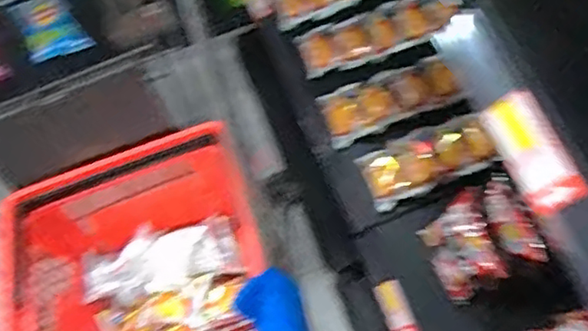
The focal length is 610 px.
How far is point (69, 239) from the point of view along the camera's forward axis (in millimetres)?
899

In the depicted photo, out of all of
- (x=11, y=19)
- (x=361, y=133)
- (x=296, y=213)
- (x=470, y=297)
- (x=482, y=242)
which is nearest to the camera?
(x=482, y=242)

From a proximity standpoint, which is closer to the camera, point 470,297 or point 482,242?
point 482,242

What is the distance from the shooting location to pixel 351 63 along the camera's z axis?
112.9 cm

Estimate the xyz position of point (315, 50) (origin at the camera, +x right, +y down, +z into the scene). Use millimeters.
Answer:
(41, -214, 1122)

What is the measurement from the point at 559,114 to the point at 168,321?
0.630 metres

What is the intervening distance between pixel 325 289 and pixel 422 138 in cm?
46.7

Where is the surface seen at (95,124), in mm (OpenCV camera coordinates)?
(-348, -72, 1093)

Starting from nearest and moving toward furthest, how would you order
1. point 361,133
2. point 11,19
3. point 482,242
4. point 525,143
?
1. point 525,143
2. point 482,242
3. point 361,133
4. point 11,19

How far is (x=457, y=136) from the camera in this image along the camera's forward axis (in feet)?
3.450

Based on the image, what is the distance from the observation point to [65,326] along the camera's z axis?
0.938 meters

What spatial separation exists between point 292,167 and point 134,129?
429 millimetres

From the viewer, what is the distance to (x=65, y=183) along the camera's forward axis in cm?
86.2

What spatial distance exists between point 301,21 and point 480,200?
0.525 meters

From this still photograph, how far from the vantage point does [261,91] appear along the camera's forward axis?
1.422 meters

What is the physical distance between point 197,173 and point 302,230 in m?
0.457

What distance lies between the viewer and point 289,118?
141.5 cm

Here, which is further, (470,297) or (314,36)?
(314,36)

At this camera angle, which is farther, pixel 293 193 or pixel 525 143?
pixel 293 193

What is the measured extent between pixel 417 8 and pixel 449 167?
12.98 inches

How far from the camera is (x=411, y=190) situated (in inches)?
39.74

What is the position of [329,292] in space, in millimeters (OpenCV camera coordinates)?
(81, 282, 1354)

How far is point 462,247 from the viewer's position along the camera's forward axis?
88.9 centimetres
